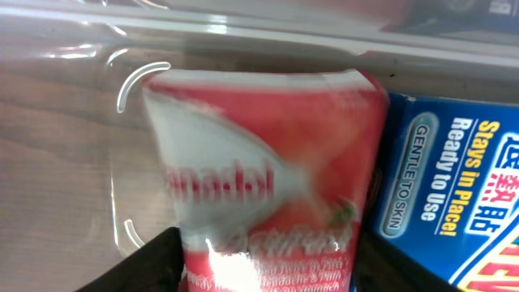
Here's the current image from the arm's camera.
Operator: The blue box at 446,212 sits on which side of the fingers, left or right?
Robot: right
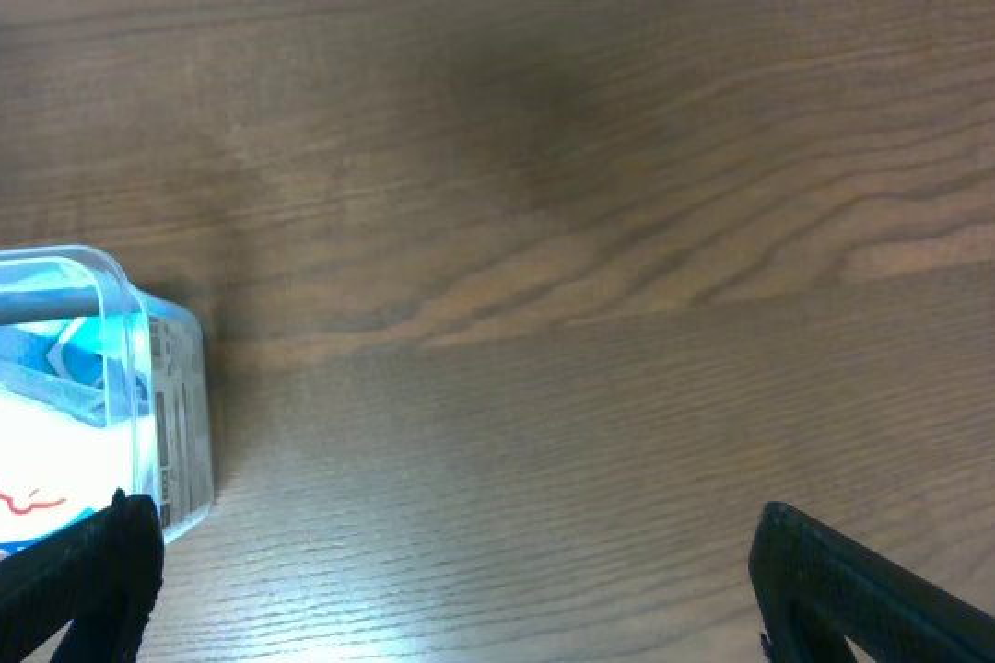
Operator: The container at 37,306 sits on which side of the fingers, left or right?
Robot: left
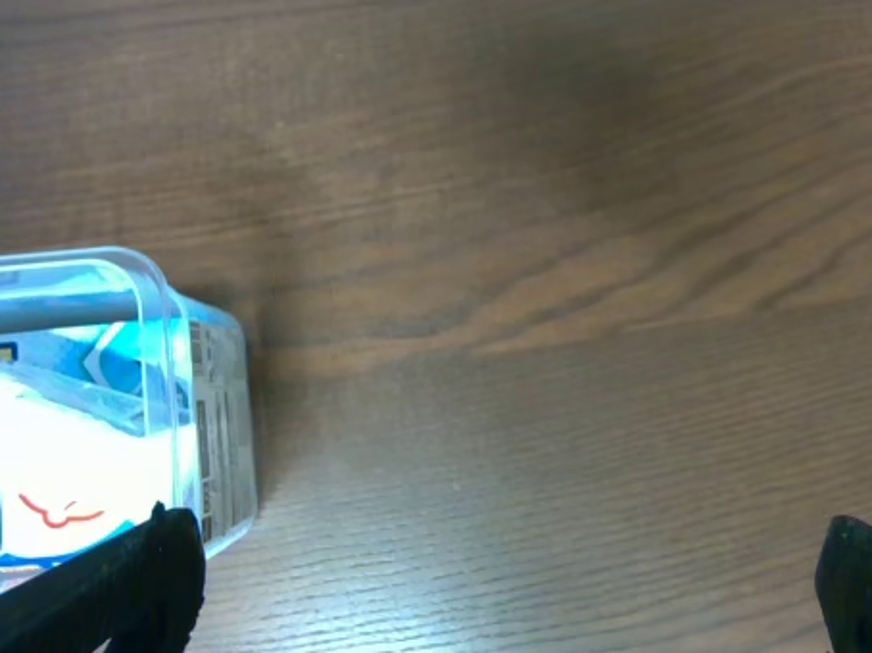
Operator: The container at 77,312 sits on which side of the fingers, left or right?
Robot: left
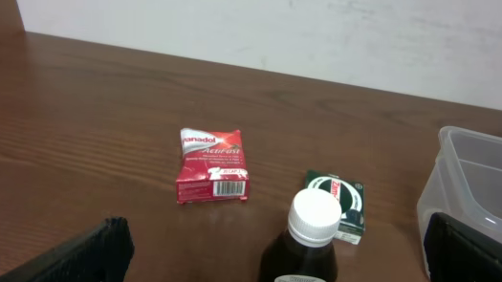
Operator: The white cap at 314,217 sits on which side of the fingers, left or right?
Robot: right
